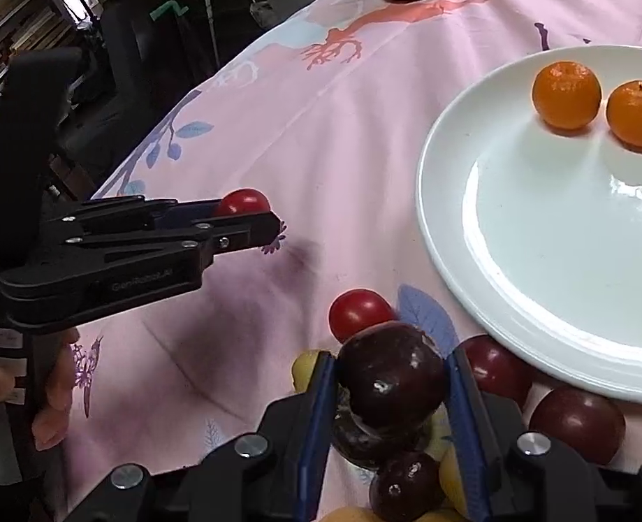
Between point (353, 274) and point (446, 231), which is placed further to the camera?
point (353, 274)

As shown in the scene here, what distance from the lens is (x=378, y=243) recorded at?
0.849 ft

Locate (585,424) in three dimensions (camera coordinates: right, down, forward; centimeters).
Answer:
(9.2, 6.0, 12.4)

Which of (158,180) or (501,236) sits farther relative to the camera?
(158,180)

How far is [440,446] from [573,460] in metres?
0.12

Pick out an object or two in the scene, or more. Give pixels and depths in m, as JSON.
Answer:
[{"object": "dark plum", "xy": [391, 381], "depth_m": 0.104}]

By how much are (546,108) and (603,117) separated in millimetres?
48

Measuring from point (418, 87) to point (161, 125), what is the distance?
312mm

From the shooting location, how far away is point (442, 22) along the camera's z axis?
0.39 metres

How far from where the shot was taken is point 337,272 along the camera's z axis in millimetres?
258

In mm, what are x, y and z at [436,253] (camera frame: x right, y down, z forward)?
(53, -4, 193)

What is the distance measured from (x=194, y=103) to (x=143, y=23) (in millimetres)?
1677

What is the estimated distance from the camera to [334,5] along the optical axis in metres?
0.52

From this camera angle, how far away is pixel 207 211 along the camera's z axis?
24.2 cm

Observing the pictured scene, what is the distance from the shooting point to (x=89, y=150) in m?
1.92

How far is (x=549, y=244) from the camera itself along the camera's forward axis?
20.2cm

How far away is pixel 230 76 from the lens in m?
0.49

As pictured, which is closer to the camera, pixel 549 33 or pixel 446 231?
pixel 446 231
